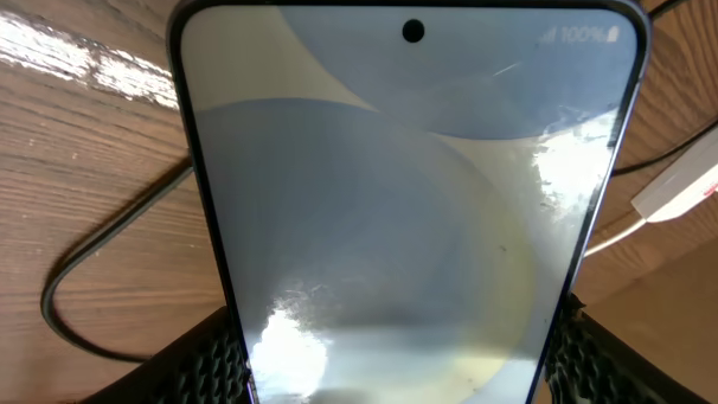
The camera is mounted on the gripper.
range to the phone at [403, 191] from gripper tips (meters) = 0.04
